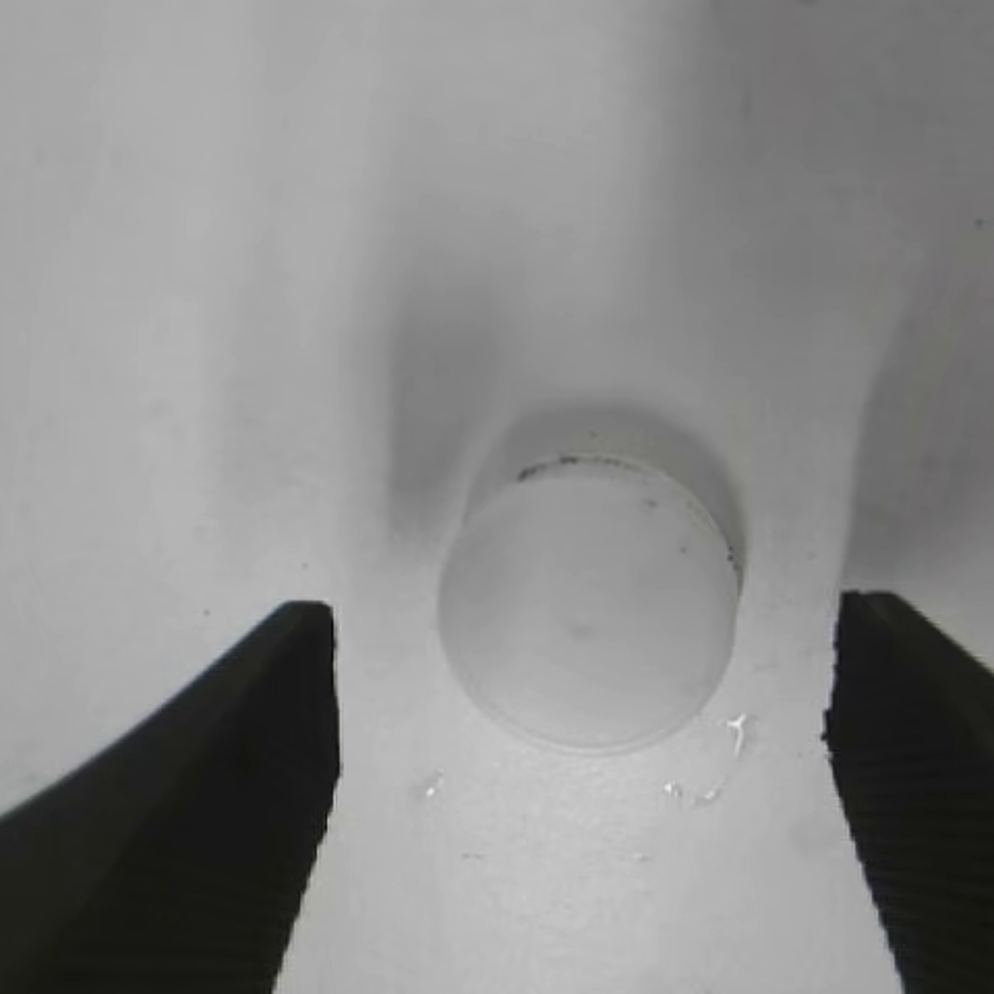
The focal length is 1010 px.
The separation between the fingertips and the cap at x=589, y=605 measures 24 millimeters.
